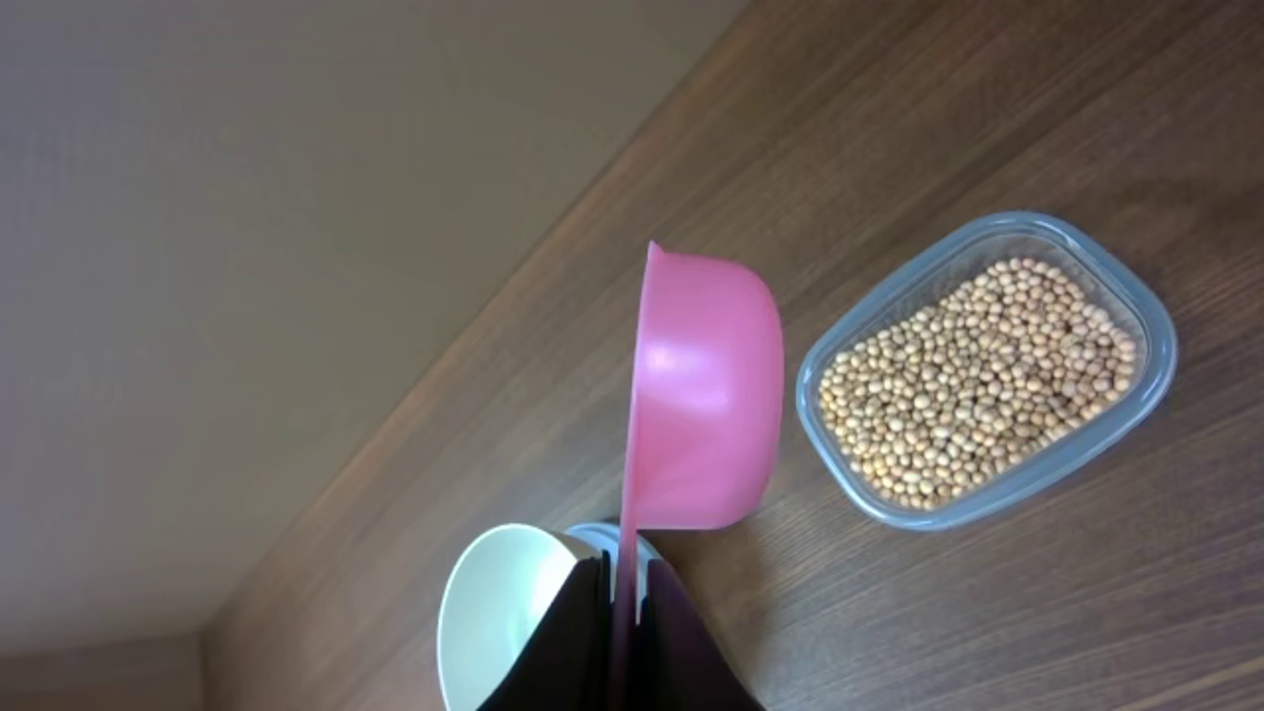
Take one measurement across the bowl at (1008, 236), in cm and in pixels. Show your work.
Real span ≈ 12.2 cm
Edges: (912, 262), (1058, 480)
Apparent span = √((1058 − 912)² + (480 − 262)²) = 262 px
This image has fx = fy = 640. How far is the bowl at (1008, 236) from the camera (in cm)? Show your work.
Depth = focal length × real span / apparent span = 640 × 12.2 / 262 = 29.8 cm
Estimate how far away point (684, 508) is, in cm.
10.1
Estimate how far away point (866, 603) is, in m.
0.387
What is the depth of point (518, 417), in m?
0.609
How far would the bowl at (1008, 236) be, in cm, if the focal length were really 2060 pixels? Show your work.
Depth = focal length × real span / apparent span = 2060 × 12.2 / 262 = 95.9 cm
